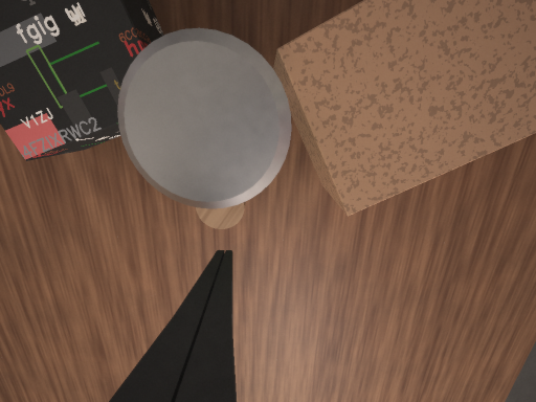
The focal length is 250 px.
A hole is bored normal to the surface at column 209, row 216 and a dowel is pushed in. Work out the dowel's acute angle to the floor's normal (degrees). About 0°
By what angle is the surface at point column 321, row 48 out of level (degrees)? About 0°
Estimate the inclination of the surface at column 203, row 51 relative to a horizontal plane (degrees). About 0°
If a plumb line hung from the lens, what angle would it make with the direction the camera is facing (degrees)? About 19°
